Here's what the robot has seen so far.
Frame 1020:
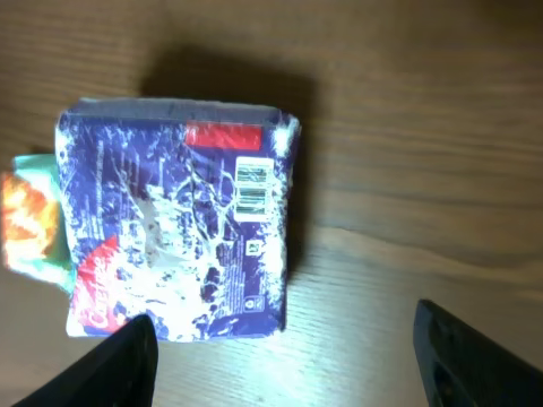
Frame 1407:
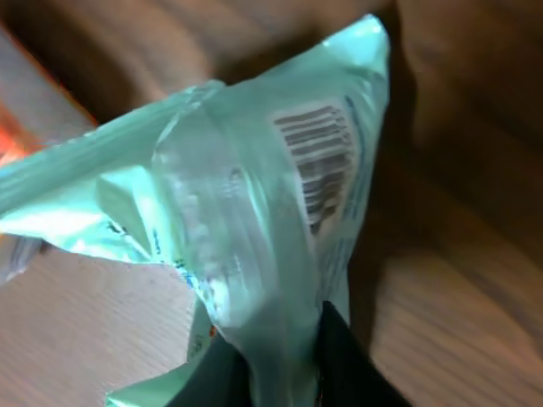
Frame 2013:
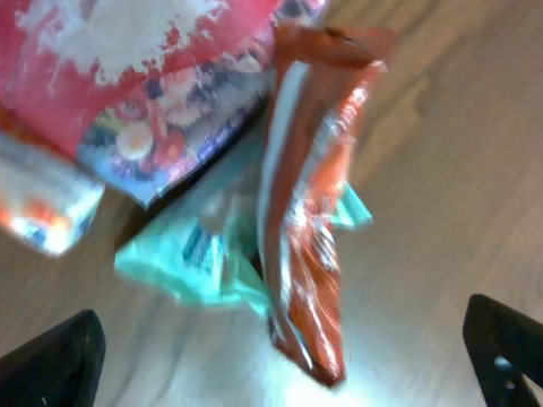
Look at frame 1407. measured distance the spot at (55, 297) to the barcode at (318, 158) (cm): 13.7
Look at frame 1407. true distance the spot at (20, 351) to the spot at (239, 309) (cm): 16.6
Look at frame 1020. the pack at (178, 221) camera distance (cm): 18.7
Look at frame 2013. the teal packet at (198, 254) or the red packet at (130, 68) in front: red packet
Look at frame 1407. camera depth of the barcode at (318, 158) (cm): 6.9
